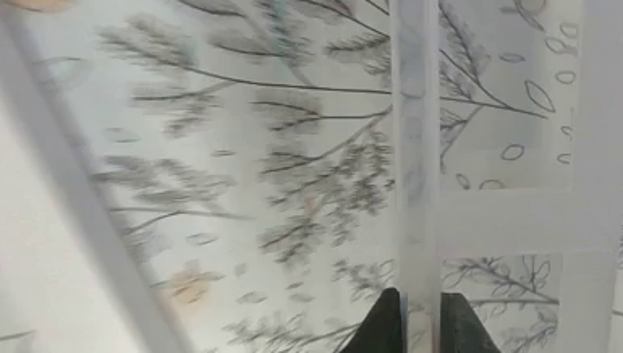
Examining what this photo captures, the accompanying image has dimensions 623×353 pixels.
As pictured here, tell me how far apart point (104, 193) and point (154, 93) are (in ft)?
0.110

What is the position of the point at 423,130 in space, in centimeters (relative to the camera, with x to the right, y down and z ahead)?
(3.2, -1.3, 19.5)

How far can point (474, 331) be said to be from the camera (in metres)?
0.113

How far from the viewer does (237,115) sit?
20.3cm

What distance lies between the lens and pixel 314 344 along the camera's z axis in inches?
8.56

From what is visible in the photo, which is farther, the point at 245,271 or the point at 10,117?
the point at 245,271

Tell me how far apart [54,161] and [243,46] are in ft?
0.193

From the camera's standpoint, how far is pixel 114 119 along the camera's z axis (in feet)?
0.684

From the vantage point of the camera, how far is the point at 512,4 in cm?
18.4

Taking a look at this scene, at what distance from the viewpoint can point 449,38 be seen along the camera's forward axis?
188 mm

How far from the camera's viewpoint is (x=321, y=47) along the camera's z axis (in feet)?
0.639

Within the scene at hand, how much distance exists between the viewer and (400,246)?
8.07 inches

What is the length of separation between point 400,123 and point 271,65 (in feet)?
0.127

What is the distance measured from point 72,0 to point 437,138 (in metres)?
0.105

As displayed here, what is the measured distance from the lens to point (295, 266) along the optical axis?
0.212 meters

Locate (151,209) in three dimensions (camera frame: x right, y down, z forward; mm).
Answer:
(-45, 10, 214)

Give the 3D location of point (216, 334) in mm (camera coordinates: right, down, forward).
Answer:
(-29, 49, 221)

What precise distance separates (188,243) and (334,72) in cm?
6.7

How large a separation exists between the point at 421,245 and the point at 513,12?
0.071 metres

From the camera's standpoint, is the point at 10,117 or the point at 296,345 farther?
the point at 296,345
